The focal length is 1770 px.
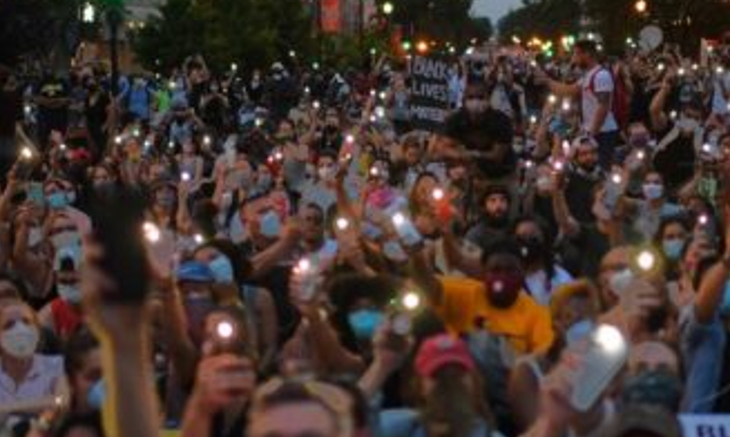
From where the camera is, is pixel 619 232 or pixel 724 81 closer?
pixel 619 232

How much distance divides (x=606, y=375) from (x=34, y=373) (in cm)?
423

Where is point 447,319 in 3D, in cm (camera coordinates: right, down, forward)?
(41, 50, 877)

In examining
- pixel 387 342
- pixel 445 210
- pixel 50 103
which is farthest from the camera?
pixel 50 103

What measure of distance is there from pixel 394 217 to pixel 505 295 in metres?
1.35

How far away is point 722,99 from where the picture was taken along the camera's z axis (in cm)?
2324

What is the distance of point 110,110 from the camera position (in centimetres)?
2153

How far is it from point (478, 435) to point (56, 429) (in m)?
1.51

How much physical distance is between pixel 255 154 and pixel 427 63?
133 inches

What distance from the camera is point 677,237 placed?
10847mm

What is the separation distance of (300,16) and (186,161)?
48.1 m

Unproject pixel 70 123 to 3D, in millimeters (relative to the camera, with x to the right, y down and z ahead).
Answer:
(-4126, -1331, 25008)

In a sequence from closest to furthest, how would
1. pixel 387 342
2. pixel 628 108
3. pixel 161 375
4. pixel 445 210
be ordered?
1. pixel 387 342
2. pixel 161 375
3. pixel 445 210
4. pixel 628 108

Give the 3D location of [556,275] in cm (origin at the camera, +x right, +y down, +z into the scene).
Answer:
(112, 33, 1034)

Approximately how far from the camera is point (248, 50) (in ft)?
173

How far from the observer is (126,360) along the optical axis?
387cm

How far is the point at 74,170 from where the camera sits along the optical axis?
54.9 feet

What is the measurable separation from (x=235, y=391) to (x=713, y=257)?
4.01 meters

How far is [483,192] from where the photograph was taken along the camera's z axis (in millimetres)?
12773

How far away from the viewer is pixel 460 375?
6037 millimetres

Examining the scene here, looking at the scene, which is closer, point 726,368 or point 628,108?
point 726,368

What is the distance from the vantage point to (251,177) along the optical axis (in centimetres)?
1538

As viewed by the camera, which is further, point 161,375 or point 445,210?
point 445,210
